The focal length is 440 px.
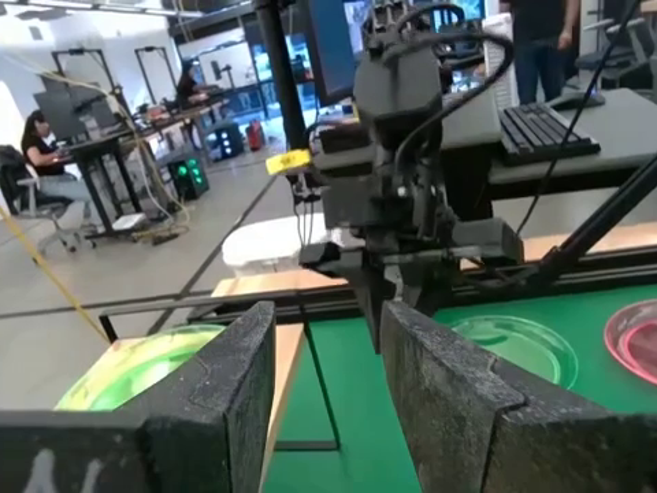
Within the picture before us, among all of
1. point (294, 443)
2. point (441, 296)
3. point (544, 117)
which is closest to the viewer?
point (441, 296)

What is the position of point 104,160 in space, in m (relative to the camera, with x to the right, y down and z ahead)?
(-2.032, -0.778, 3.856)

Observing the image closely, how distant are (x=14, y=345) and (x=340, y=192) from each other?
9.849 ft

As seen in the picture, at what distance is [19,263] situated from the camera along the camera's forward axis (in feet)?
12.880

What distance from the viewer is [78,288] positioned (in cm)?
312.8

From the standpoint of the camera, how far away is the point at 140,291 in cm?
286.8

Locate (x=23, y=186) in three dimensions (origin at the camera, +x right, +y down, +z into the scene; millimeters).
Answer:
(-2766, -543, 3781)

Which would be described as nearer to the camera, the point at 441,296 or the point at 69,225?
the point at 441,296

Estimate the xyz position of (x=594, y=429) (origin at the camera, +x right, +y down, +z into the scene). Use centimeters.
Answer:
(2.5, 1.7, 4.4)

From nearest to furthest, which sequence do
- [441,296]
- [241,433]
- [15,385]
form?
[241,433], [441,296], [15,385]

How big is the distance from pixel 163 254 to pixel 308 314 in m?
2.997

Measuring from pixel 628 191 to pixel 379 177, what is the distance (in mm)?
394

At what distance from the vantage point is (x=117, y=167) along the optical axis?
3.933m

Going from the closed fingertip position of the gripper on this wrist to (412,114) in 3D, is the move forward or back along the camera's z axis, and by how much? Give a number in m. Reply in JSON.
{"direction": "forward", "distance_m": 0.195}

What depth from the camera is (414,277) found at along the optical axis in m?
0.336

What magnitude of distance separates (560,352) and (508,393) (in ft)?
1.624

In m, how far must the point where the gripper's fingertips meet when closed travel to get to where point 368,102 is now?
0.233

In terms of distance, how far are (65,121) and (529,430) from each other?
419.1cm

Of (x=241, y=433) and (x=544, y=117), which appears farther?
(x=544, y=117)

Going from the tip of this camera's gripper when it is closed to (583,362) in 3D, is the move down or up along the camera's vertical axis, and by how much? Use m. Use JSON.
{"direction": "down", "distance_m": 0.100}

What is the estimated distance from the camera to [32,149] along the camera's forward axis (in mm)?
3637

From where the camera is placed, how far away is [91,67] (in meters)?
4.350

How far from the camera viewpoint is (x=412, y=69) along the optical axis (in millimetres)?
309

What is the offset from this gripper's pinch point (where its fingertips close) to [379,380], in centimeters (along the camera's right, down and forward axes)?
(5.7, 13.3, 40.3)

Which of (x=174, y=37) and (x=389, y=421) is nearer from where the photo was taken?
(x=389, y=421)

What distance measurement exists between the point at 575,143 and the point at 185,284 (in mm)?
2441

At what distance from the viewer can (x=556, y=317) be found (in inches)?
21.75
